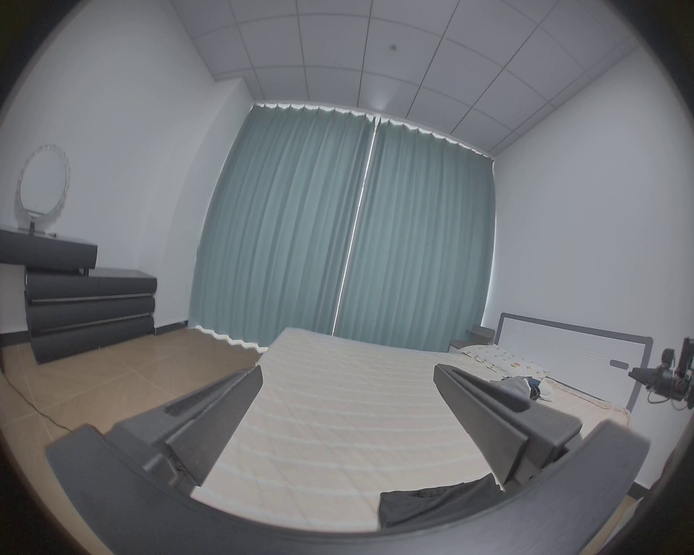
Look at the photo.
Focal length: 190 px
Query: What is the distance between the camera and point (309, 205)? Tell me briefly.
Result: Maybe 1.81m.
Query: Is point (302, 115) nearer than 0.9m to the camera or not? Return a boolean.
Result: False
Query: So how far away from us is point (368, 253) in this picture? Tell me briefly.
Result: 1.83m.
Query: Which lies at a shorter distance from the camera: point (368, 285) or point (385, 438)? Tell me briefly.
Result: Point (385, 438), it seems.
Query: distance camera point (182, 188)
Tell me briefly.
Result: Looks like 1.29m.
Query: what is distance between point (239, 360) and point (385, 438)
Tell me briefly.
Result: About 1.50m apart.
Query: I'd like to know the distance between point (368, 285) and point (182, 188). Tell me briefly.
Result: 2.04m
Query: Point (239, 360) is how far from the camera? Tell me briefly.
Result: About 1.46m.
